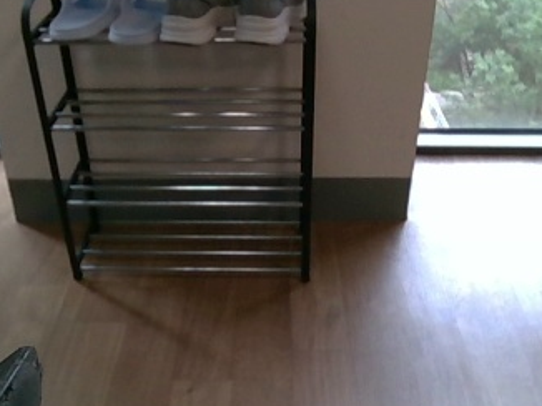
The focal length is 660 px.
Do you have the sneakers in sight? (Y/N)
Answer:
Y.
Which one is more distant from the lens: the spot at pixel (348, 255) or the spot at pixel (519, 353)?
Answer:
spot at pixel (348, 255)
